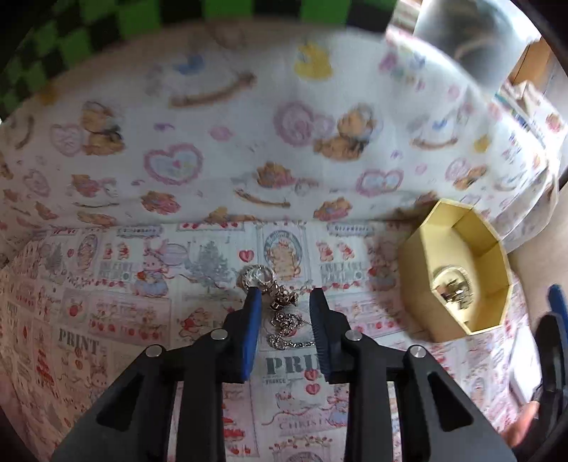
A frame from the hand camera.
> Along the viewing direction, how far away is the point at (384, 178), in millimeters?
134 mm, roughly.
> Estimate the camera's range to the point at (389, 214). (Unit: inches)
It's 6.9 in away.
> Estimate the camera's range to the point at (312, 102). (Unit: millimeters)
Roughly 84 mm.
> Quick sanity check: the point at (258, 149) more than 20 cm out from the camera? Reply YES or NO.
NO
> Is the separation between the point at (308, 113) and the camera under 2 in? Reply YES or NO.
NO
